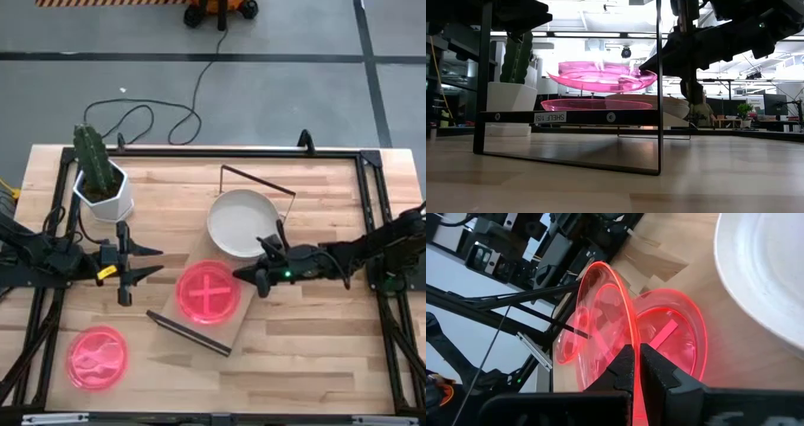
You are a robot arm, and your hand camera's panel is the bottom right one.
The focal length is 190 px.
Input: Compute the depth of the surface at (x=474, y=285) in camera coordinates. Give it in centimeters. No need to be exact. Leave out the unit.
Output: 258
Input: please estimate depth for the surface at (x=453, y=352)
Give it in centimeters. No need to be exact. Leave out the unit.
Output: 57
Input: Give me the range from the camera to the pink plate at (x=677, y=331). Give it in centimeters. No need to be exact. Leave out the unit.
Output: 19
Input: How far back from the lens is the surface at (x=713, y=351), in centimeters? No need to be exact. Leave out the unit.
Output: 16
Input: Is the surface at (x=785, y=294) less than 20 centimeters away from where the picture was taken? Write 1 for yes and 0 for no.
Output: 1
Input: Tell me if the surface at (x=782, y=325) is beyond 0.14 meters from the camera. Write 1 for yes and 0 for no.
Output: 0
